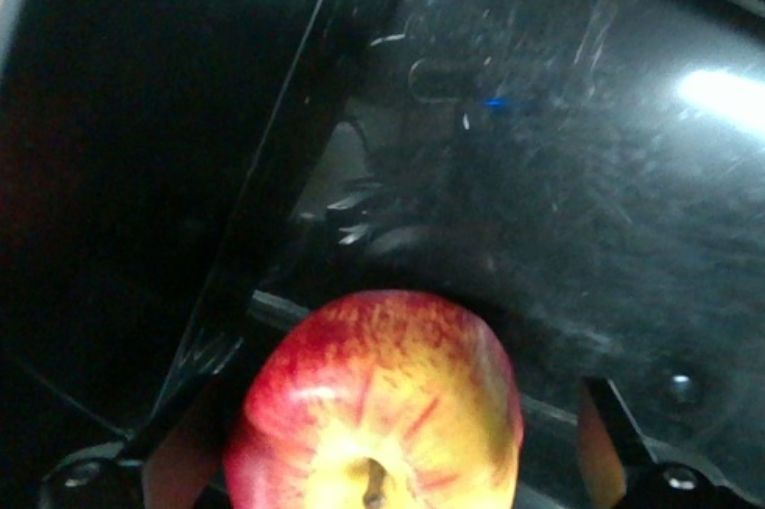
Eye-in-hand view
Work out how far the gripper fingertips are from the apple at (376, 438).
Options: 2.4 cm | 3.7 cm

3.7 cm

